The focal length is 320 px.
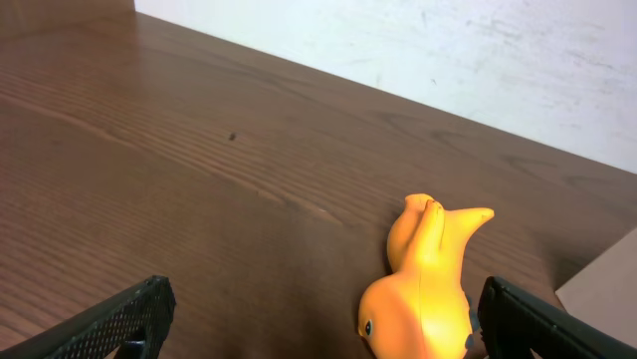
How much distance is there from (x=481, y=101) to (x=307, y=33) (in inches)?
12.48

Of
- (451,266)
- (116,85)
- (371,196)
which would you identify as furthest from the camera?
(116,85)

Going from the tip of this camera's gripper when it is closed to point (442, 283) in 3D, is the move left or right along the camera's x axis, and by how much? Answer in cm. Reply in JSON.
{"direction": "right", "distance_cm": 7.9}

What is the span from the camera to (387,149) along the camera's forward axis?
17.08 inches

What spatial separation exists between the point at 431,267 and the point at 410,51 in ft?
1.369

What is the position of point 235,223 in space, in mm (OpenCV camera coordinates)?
(-76, 38, 286)

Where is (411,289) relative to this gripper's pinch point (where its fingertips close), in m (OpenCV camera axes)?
(0.057, 0.034, 0.104)

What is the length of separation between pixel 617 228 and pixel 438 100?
30.5cm

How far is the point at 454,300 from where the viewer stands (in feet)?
0.653

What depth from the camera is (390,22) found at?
50.9 cm

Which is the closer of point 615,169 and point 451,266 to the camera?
point 451,266

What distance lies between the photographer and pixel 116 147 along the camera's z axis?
0.330 m

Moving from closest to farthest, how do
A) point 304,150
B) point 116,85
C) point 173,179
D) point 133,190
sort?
point 133,190 < point 173,179 < point 304,150 < point 116,85

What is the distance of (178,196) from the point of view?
296 millimetres

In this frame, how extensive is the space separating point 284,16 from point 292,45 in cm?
4.8

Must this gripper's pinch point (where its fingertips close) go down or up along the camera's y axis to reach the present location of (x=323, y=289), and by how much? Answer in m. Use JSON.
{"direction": "down", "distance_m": 0.052}

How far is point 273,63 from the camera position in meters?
0.571

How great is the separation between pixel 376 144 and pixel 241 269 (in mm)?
258

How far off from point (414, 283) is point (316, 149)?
23.2 centimetres

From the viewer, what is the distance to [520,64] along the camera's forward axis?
49.1cm

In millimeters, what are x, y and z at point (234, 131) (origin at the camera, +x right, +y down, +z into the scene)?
(-105, -60, 392)

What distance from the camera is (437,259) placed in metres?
0.218

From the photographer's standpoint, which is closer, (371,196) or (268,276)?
(268,276)

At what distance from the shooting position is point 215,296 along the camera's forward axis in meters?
0.232

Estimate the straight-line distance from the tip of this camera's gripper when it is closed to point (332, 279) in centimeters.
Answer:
17.5

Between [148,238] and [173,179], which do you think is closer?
[148,238]

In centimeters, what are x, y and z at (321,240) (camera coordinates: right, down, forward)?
(0.1, 5.4, 29.1)
